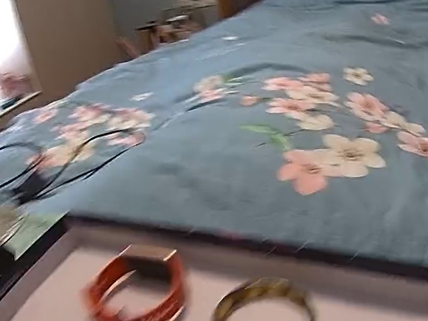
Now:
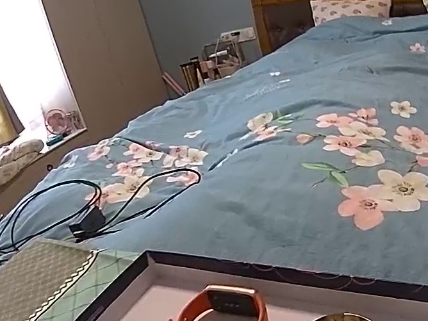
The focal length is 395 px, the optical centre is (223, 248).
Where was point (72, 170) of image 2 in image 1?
[17, 133]
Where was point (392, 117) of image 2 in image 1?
[345, 83]
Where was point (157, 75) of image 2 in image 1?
[113, 39]
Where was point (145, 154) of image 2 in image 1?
[91, 117]
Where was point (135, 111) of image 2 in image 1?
[87, 74]
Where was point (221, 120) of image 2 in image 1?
[170, 82]
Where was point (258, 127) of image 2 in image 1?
[205, 89]
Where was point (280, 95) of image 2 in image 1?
[232, 58]
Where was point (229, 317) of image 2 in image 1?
[147, 282]
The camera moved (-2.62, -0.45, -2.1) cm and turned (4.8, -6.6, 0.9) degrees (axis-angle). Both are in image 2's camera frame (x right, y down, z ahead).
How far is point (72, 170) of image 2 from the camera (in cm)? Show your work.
Match in image 1: (17, 133)
Lens distortion: too large to triangulate
Depth by eye ≈ 102.4 cm
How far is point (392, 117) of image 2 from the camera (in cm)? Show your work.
Match in image 1: (345, 83)
Lens distortion: too large to triangulate
Depth by eye ≈ 71.5 cm
